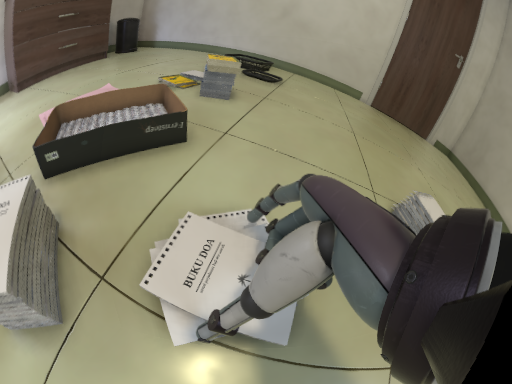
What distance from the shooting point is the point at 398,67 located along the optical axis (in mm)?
1266

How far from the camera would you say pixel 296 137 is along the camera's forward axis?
0.545m

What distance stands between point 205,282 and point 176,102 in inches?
15.94

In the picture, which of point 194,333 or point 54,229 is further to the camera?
point 54,229

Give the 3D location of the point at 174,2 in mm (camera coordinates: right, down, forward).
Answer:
(-889, -2068, 1336)

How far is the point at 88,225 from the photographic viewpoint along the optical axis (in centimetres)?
21.1

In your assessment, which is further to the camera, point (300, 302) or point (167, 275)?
point (300, 302)

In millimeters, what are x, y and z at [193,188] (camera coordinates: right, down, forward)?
(-102, -6, 314)

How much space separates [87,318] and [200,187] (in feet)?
0.845

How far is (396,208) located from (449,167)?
1.584 m

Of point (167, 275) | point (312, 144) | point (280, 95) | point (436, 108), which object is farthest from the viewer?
point (436, 108)

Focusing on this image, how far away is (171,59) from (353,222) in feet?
5.229

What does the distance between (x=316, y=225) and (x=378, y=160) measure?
0.677 metres

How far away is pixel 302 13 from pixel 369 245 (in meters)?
2.036

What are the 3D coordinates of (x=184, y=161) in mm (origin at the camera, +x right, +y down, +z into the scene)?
(-135, -58, 357)

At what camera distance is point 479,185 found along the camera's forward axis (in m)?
0.991

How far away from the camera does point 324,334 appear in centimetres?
19.0

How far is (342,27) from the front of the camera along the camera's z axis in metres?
1.223

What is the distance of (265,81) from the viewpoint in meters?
1.015

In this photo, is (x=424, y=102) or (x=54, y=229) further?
(x=424, y=102)

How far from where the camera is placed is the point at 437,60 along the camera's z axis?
3.376 feet

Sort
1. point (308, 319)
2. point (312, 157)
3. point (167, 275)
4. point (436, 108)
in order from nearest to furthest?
point (167, 275) < point (308, 319) < point (312, 157) < point (436, 108)

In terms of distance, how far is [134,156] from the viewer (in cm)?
33.4
